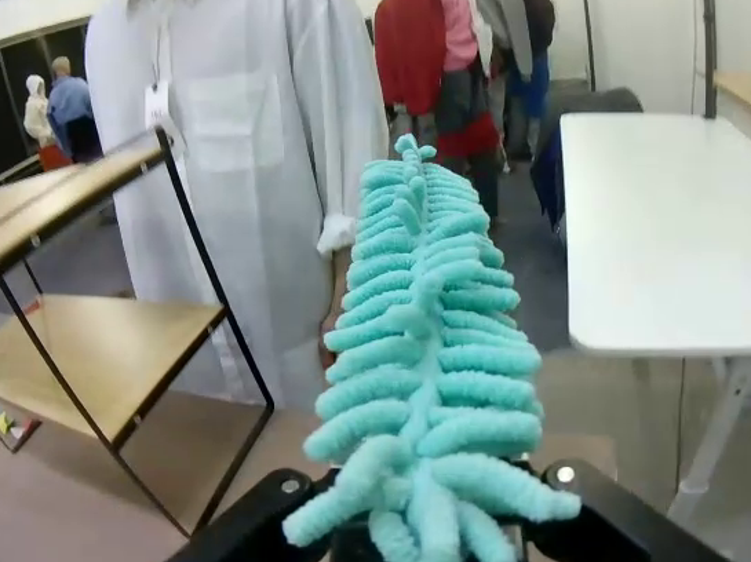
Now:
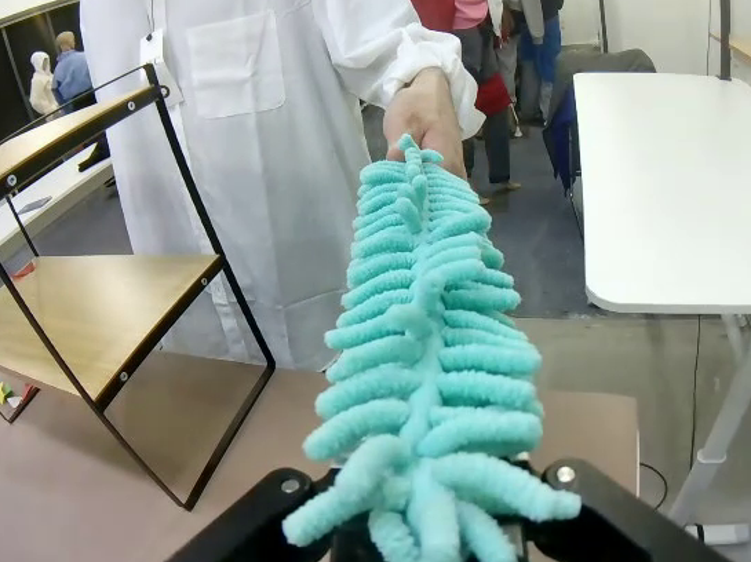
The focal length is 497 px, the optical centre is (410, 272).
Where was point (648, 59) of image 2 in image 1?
[634, 98]
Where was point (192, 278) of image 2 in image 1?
[199, 327]
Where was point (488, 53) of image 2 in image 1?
[477, 92]
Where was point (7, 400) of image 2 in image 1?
[10, 430]
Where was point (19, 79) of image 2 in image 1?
[14, 103]
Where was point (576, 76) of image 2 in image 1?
[563, 117]
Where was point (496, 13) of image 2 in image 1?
[486, 52]
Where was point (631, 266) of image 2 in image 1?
[609, 313]
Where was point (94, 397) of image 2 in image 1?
[110, 439]
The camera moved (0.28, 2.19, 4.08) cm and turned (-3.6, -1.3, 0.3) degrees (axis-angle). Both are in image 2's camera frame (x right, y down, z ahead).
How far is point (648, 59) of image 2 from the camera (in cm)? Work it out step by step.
In image 1: (634, 98)
Lens distortion: too large to triangulate
Estimated depth ≈ 191.3 cm
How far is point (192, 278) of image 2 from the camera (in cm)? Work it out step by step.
In image 1: (199, 327)
Lens distortion: too large to triangulate
Estimated depth ≈ 44.3 cm
